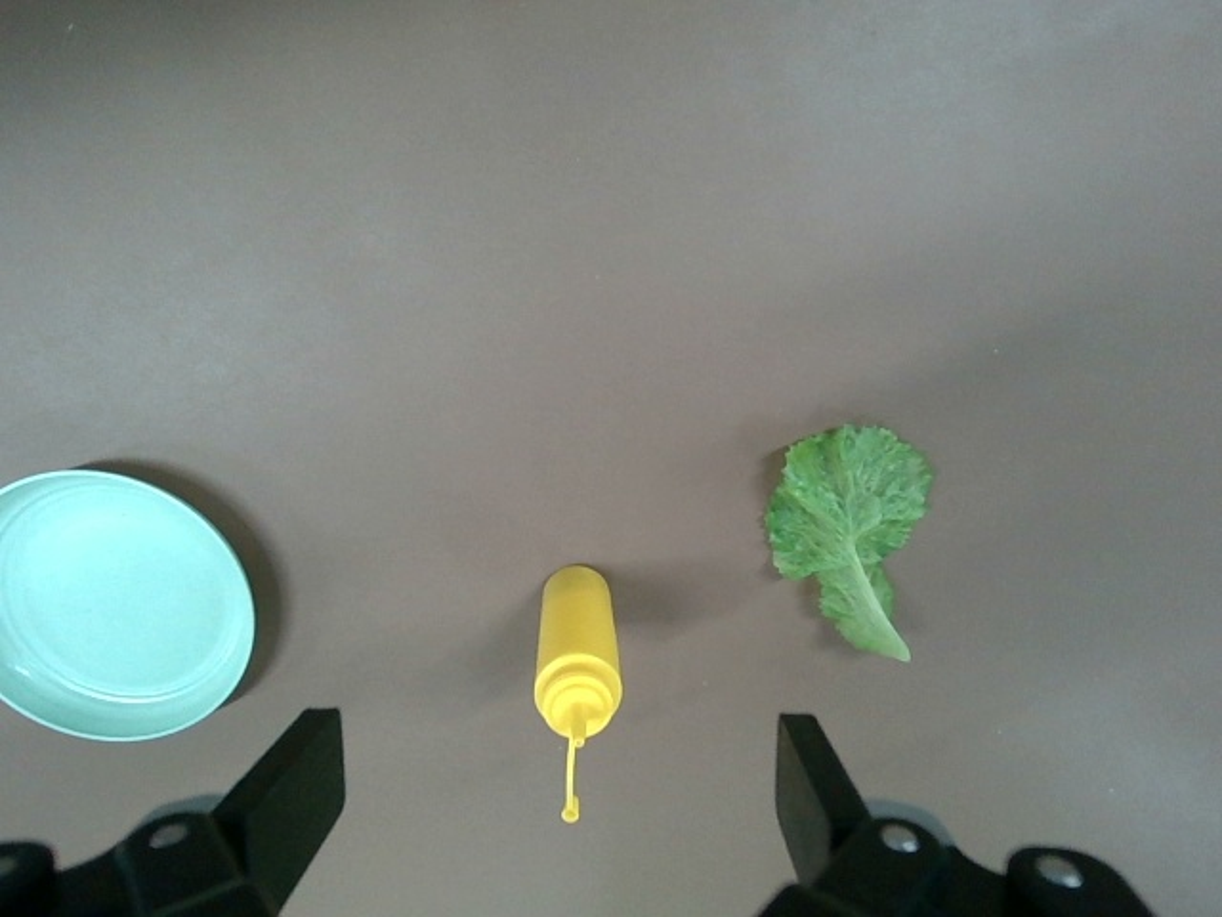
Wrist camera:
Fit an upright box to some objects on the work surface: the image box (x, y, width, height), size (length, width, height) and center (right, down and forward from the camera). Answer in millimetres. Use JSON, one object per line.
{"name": "yellow squeeze bottle", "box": [535, 565, 87, 258], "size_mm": [76, 45, 155], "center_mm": [-15, 125, 460]}
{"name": "green lettuce leaf", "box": [766, 426, 168, 235], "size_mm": [148, 105, 36], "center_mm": [162, 54, 510]}

